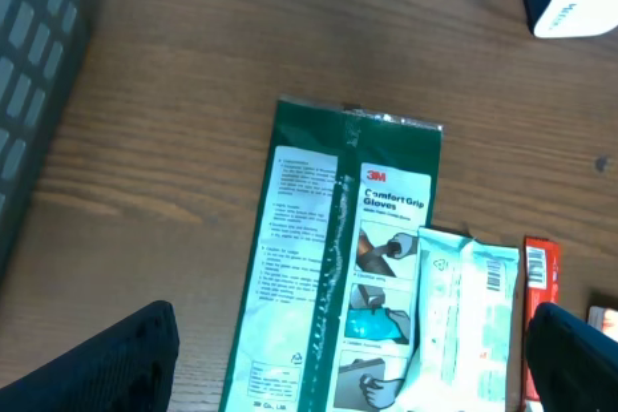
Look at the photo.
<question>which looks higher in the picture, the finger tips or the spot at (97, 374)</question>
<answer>the finger tips</answer>
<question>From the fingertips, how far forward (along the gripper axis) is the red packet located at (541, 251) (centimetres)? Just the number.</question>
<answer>22.0</answer>
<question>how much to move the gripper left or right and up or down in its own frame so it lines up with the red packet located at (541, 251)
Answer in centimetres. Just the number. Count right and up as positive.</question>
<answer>+15.9, -14.2</answer>
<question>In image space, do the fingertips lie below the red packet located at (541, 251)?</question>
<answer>yes</answer>
